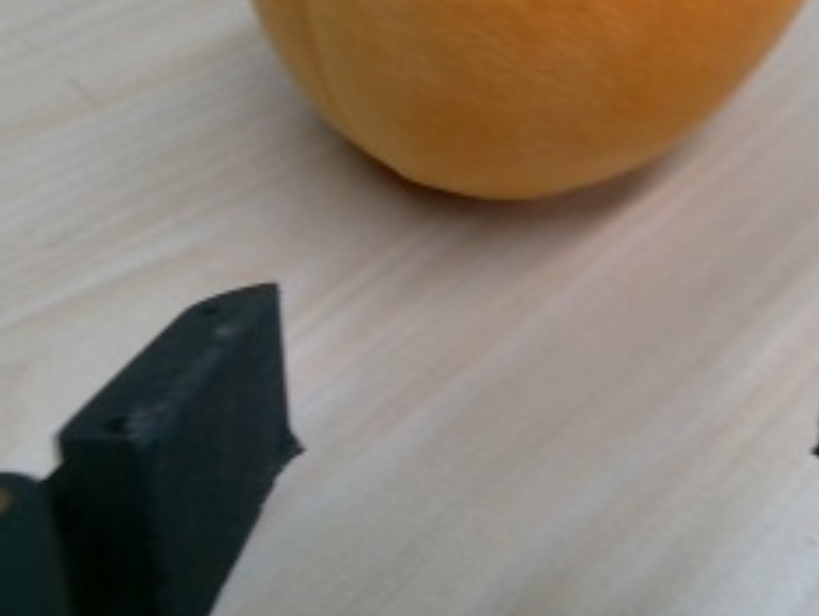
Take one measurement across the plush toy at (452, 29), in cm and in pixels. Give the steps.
Actual span ≈ 11.1 cm
Edges: (264, 29), (782, 29)
Apparent span = 782 - 264 = 518 px
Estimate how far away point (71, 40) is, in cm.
23.4
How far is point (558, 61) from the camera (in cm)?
13.9
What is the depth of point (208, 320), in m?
0.086
